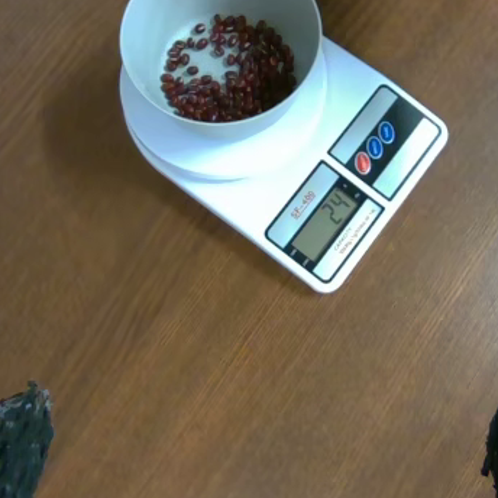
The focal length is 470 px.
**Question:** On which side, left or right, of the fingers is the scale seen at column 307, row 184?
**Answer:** Right, that's it.

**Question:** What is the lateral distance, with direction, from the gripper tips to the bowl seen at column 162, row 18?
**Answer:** Maybe 7.5 cm to the left.

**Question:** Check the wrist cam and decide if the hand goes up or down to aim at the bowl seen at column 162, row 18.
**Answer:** Should be up.

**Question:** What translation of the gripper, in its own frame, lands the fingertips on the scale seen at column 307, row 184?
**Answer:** It's 2.1 cm to the right, 2.6 cm down and 24.3 cm forward.

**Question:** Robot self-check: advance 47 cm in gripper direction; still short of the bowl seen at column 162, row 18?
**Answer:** No

